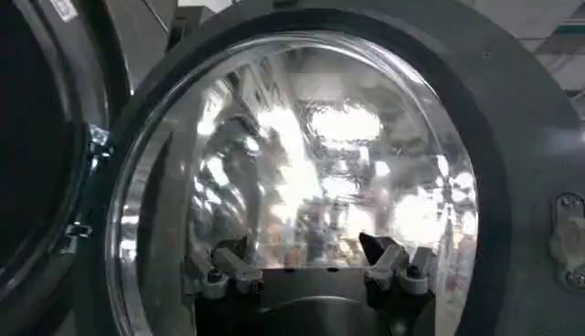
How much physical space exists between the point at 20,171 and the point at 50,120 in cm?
7.3

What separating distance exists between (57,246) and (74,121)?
0.167 meters

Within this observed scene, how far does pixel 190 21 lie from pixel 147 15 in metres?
0.203

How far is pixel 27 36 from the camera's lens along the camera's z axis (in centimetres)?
34.7

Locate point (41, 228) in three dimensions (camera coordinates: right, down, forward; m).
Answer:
(-0.327, 0.074, 0.389)

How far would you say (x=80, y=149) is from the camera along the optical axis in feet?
1.347

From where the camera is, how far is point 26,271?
37.7cm

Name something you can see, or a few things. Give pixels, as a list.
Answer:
- shiny glass (320,155)

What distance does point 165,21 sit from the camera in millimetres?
547

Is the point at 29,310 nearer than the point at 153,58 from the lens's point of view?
Yes

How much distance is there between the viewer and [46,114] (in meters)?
0.381

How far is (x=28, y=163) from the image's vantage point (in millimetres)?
382

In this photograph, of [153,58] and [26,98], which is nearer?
[26,98]

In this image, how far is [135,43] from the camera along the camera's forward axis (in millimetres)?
475

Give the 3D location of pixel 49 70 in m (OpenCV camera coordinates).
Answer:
(-0.299, -0.124, 0.368)

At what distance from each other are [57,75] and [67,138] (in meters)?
0.080

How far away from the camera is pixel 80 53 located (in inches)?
15.52
